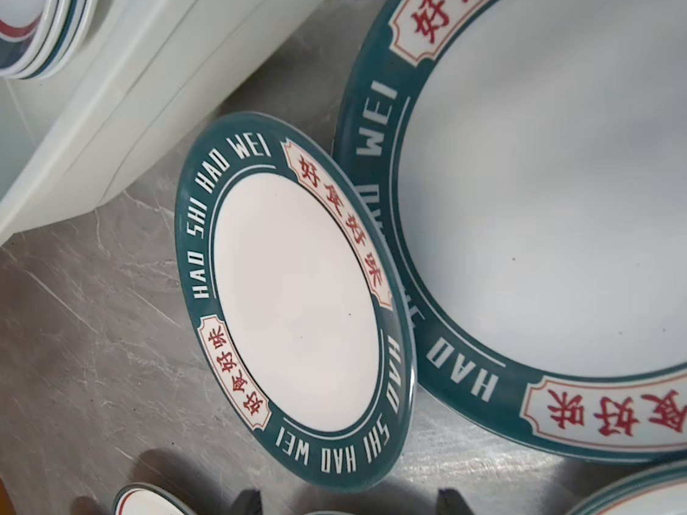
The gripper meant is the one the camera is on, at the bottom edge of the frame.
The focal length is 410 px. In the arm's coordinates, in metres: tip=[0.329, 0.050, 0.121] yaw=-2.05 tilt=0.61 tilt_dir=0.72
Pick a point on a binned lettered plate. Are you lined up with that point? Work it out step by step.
Binned lettered plate: at (642, 138)
Going straight down, the gripper lands at: (469, 350)
Error right in the image: about 0.049 m
Error up in the image: about 0.079 m
Image right, in the arm's axes = (cos(yaw), sin(yaw)) = (cos(-2.05), sin(-2.05)) = (-0.461, -0.887)
Image up, in the arm's axes = (-sin(yaw), cos(yaw)) = (0.887, -0.461)
Move = error right * image right + error up * image up = 0.049 * (-0.461, -0.887) + 0.079 * (0.887, -0.461) = (0.047, -0.080) m
New position = tip + move = (0.329, 0.050) + (0.047, -0.080) = (0.376, -0.030) m
Length of the move = sqrt(0.047^2 + (-0.080)^2) = 0.093 m
Lined up (within 0.02 m)? 0.093 >= 0.02, so no
